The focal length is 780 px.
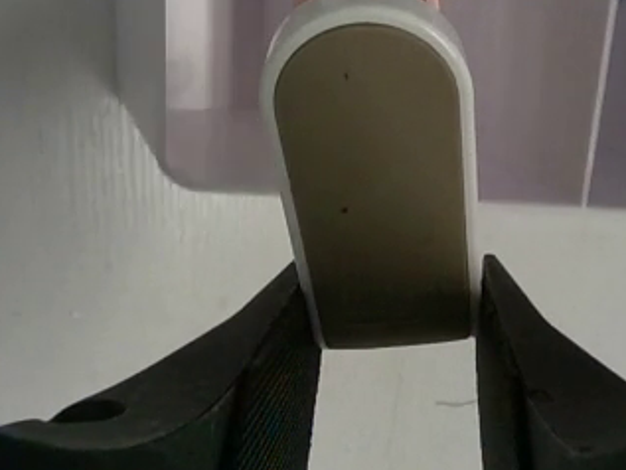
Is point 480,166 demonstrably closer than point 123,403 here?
No

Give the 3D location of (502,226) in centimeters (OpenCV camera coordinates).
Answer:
(8.4, -0.4, 33.5)

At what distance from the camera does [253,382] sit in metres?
0.087

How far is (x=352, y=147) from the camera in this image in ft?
0.353

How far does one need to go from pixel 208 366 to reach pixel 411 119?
0.136 feet

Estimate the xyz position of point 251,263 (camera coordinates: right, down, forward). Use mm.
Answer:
(-22, 10, 296)

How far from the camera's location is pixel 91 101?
0.832 ft

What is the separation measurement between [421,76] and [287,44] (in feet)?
0.059

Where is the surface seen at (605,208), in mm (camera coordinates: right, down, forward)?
(76, -7, 193)

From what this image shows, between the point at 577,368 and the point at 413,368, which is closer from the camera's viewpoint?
the point at 577,368

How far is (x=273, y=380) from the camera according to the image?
8.8 cm

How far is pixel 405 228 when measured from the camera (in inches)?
4.55

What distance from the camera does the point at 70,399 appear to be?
28.9 cm

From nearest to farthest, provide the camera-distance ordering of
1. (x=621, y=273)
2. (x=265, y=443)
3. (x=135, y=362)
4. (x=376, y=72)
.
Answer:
(x=265, y=443) → (x=376, y=72) → (x=135, y=362) → (x=621, y=273)

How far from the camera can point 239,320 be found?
10.8cm

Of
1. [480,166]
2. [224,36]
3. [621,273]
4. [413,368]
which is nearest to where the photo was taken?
[480,166]

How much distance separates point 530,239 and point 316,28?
0.266 meters

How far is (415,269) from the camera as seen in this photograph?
12.0 centimetres

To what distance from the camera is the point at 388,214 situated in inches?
4.49

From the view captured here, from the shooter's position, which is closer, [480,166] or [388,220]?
[388,220]

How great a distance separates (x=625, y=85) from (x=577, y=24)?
0.053 metres

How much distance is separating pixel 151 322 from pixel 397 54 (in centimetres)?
20.9

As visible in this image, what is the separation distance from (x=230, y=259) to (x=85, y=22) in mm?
96
